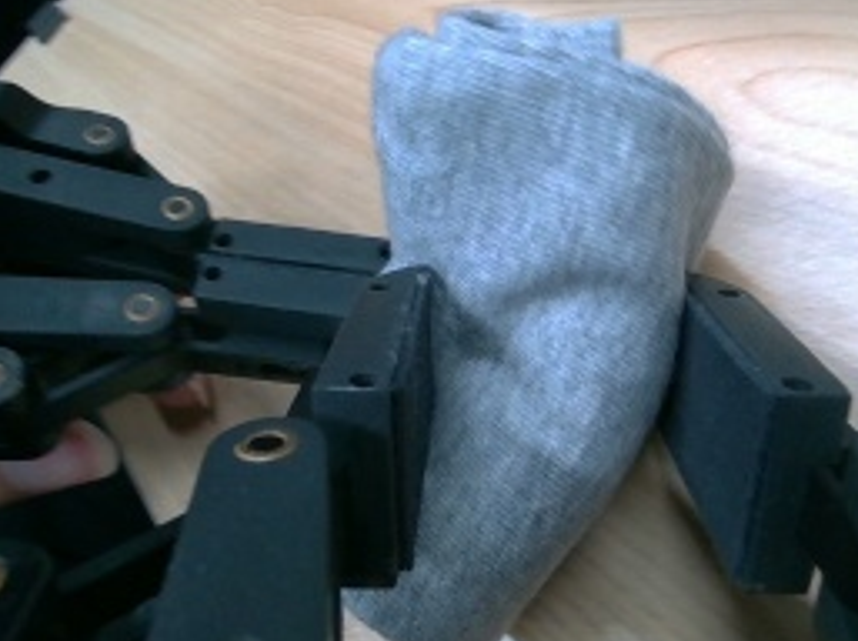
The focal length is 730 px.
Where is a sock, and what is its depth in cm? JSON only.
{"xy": [532, 191], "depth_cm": 8.5}
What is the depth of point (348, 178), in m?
0.18
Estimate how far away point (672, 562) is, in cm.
9.9
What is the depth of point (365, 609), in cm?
8.6
